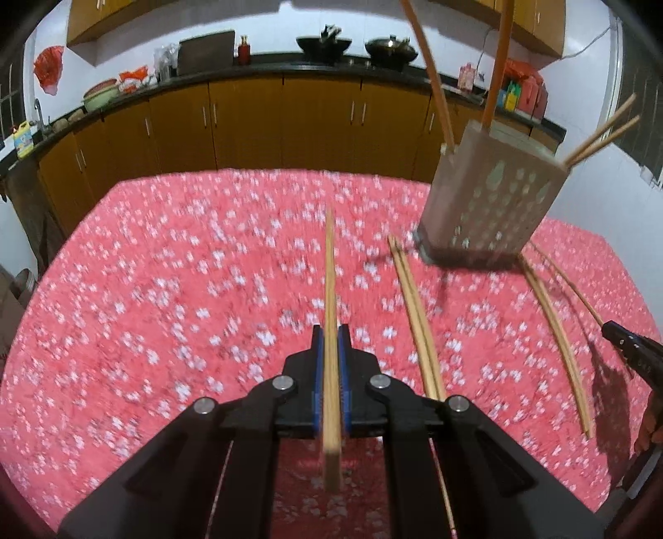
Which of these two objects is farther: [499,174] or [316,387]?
[499,174]

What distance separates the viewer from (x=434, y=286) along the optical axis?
0.743 ft

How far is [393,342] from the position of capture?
184 millimetres

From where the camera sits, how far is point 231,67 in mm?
1082

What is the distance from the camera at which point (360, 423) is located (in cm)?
6.5

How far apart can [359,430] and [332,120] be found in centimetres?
136.0

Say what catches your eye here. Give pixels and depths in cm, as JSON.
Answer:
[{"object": "perforated holder", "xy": [493, 199], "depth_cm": 18.5}]

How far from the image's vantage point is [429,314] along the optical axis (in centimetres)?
20.5

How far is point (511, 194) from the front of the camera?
0.590 feet

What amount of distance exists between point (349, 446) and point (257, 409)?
0.10 m

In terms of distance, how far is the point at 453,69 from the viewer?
1292 mm

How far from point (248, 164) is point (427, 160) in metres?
1.03

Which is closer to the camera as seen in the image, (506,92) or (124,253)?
(124,253)

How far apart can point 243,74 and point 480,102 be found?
1276mm

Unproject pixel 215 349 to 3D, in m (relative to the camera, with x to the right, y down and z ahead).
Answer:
(-0.083, 0.057, 0.165)

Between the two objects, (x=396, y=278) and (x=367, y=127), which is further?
(x=367, y=127)

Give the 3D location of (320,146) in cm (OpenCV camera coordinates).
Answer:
(-5.6, -66.4, 125.4)

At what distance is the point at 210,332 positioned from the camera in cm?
17.4
